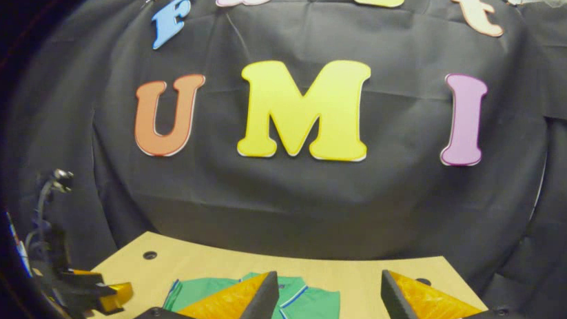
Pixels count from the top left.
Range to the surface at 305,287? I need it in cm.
47.5 centimetres
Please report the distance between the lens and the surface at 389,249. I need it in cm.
57.8 centimetres
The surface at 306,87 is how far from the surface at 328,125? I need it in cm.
13.8 centimetres
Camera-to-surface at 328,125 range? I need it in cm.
57.0 centimetres
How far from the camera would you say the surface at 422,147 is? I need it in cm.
50.7 centimetres
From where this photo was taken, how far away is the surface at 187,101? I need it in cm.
64.8 centimetres
